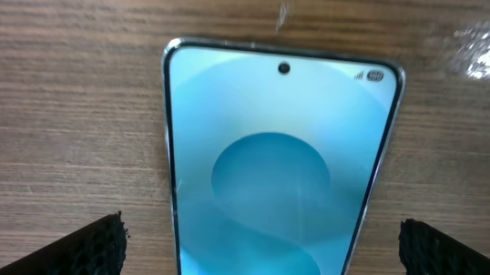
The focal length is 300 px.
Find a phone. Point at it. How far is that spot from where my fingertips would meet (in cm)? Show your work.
Where the fingertips would meet: at (266, 233), depth ≈ 9.5 cm
Phone: at (281, 113), depth ≈ 9.7 cm
Forward = object depth - fingertip depth = 9.7 - 9.5 = 0.2 cm
Right of the fingertips ≈ 0.5 cm
Down from the fingertips ≈ -3.9 cm
Distance = √(forward² + right² + down²) = √(0.2² + 0.5² + (-3.9)²) = 3.9 cm
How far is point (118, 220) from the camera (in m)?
0.09
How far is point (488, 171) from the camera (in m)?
0.11
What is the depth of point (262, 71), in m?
0.09
